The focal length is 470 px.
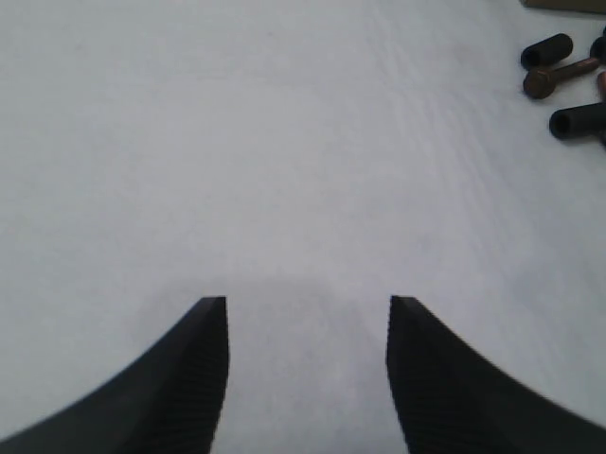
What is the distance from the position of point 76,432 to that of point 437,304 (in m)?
0.174

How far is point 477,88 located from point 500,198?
90mm

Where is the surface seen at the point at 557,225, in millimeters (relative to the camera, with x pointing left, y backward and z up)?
(-133, -248, -10)

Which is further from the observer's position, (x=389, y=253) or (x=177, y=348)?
(x=389, y=253)

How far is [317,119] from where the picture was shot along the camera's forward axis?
10.61 inches

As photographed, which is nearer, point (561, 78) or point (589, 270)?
point (589, 270)

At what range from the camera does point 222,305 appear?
0.358 ft

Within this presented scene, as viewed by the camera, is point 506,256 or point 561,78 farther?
point 561,78

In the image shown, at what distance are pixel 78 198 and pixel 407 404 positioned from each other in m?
0.176

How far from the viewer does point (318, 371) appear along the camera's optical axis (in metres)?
0.185

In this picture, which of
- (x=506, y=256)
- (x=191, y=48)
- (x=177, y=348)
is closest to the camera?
(x=177, y=348)

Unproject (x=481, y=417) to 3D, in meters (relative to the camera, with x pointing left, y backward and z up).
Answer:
(-0.025, -0.067, -0.030)

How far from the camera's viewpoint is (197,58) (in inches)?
11.27

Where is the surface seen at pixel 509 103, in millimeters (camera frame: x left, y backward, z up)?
(-132, -302, 66)

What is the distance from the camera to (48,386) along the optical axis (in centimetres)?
16.9

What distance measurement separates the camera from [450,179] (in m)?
0.256

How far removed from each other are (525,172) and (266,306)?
0.557ft

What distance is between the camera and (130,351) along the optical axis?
18.0 centimetres

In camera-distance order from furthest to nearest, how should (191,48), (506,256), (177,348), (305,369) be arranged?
1. (191,48)
2. (506,256)
3. (305,369)
4. (177,348)

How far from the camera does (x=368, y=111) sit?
280mm

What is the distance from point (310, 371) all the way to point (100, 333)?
8.2 centimetres

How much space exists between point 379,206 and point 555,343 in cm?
9.9

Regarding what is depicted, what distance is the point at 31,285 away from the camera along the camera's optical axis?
7.46 inches
